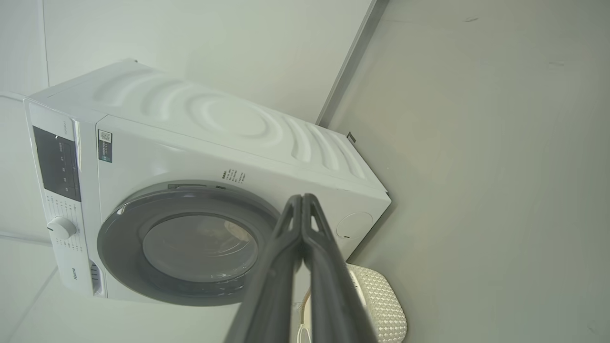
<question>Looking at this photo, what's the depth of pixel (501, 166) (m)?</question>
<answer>0.433 metres.</answer>
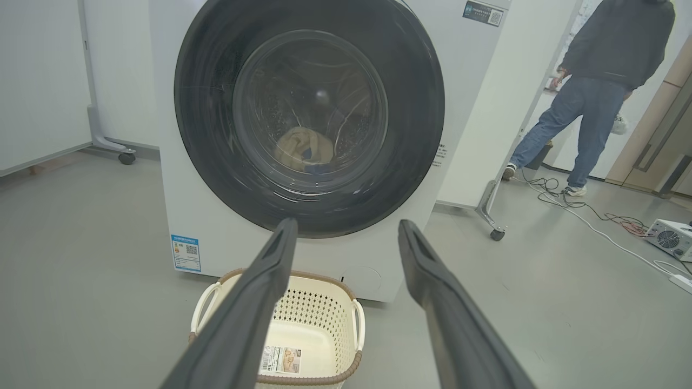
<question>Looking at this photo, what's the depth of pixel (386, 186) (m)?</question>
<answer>0.509 metres.</answer>
